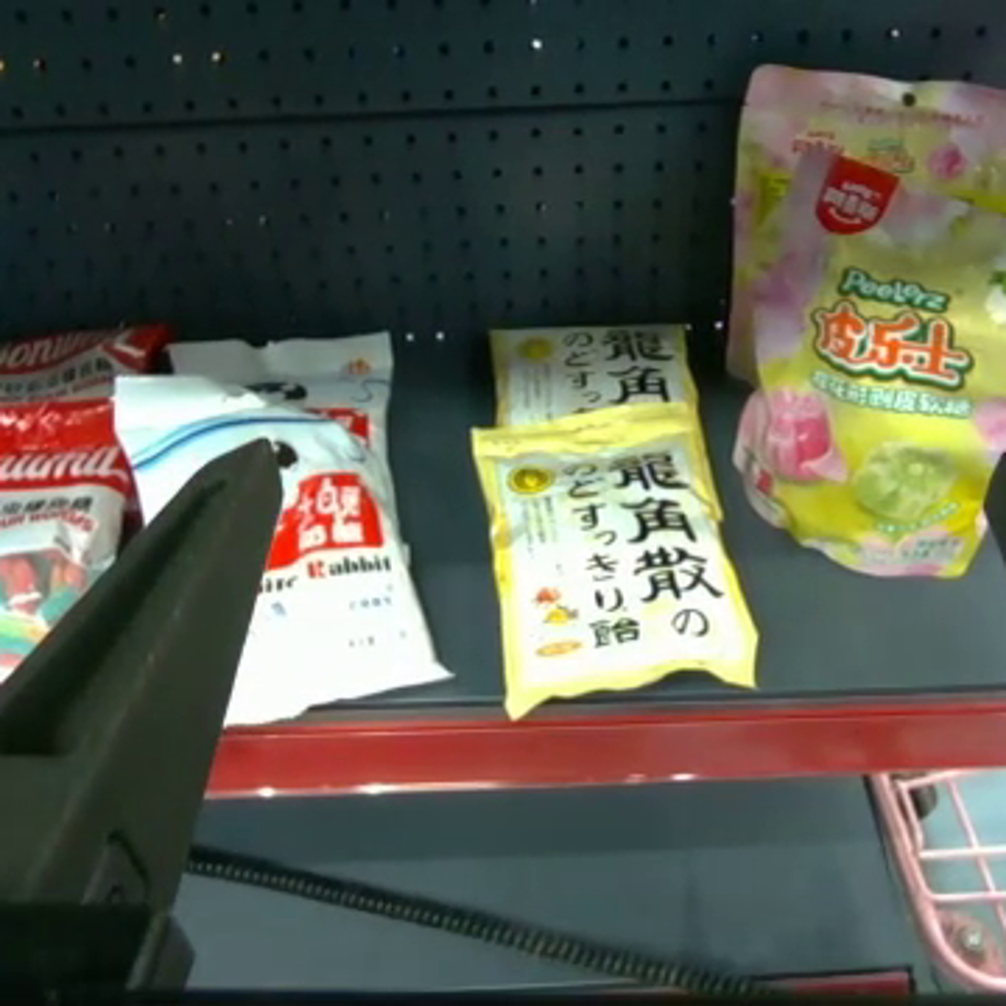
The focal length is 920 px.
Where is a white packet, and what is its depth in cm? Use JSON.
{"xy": [308, 518], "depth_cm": 43.9}
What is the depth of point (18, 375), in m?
0.549
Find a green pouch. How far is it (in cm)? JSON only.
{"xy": [906, 333], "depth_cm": 41.3}
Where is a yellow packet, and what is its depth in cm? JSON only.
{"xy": [616, 546], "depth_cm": 46.7}
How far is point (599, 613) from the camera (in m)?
0.445
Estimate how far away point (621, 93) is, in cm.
49.7
